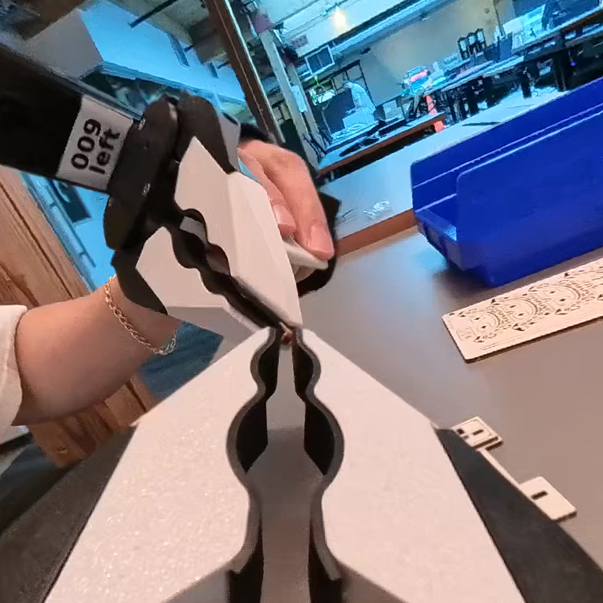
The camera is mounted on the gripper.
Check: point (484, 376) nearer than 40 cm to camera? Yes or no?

Yes

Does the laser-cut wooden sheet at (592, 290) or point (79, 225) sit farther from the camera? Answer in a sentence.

From the camera's viewpoint, the farther of the laser-cut wooden sheet at (592, 290) and point (79, 225) is point (79, 225).

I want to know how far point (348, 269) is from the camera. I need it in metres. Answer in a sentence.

In this image, the depth of point (348, 269) is roughly 0.714 m.

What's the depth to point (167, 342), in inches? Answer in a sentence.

The camera is separated from point (167, 342) by 14.6 in.

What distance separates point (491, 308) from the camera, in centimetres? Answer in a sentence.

From the viewpoint of this photo, point (491, 308) is 39.9 cm away.

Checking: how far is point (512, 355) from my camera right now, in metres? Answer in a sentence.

Along the camera's viewing axis, point (512, 355) is 0.329 m out.

